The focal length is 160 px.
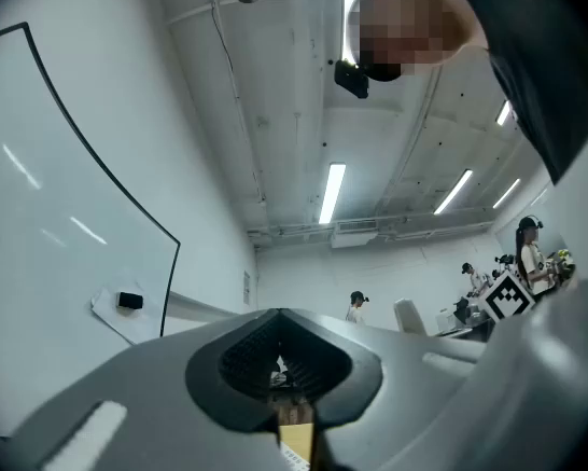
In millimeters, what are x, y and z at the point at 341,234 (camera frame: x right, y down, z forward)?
(1005, -22, 3344)

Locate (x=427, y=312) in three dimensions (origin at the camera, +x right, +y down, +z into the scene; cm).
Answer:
(317.1, 180.3, 307.4)

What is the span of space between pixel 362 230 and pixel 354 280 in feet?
3.770

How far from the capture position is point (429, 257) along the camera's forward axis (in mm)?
3749

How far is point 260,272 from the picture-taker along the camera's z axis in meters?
3.615

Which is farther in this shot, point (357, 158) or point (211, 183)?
point (357, 158)

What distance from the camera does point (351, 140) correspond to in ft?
7.229

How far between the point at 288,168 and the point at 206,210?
1440 millimetres

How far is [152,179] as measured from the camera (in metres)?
0.768

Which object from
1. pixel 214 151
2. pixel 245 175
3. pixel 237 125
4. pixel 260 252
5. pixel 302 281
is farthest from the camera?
pixel 260 252

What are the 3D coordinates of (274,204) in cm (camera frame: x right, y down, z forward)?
(-36.9, -58.5, 296.9)

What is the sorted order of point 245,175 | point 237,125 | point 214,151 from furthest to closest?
point 245,175, point 214,151, point 237,125

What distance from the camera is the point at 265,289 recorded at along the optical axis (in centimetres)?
341.1

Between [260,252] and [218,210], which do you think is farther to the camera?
[260,252]

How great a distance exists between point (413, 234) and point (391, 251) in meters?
0.688

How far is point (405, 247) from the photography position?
390.4 cm

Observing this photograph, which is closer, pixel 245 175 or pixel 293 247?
pixel 245 175

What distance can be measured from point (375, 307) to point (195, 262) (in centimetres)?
354.7

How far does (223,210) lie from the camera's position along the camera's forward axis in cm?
205.4

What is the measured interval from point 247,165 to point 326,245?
8.728 ft

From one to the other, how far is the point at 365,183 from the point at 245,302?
3.050 meters

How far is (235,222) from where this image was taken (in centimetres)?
253.3

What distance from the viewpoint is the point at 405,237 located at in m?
3.690
